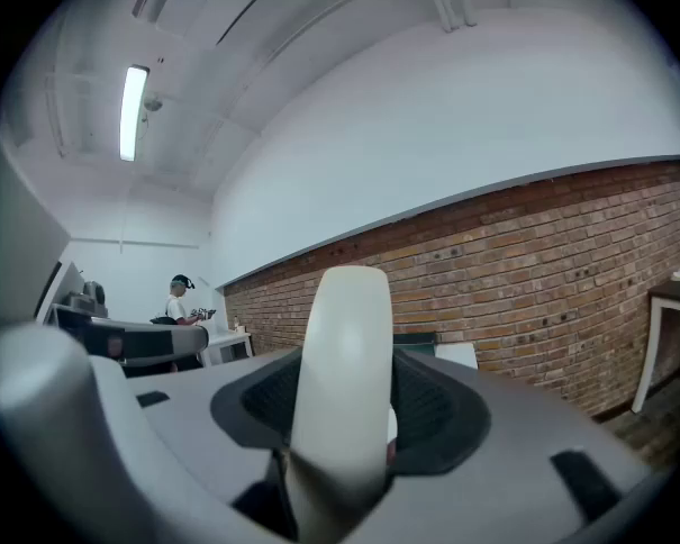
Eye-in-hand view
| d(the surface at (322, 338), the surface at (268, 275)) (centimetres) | 173.8 |
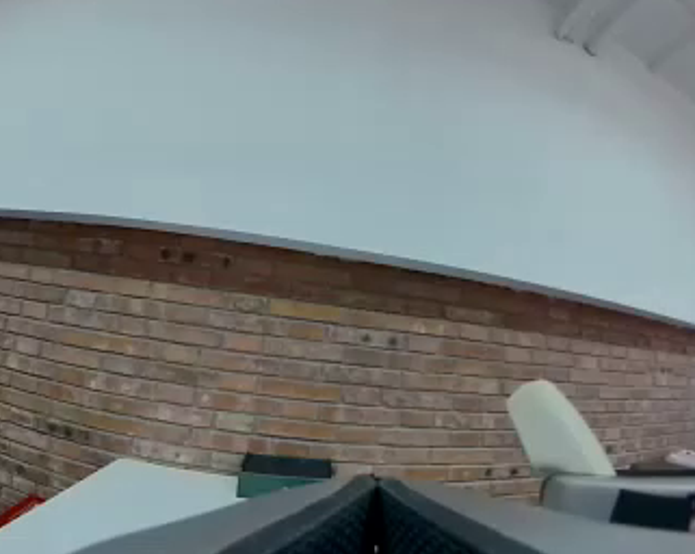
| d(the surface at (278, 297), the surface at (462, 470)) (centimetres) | 82.3 |
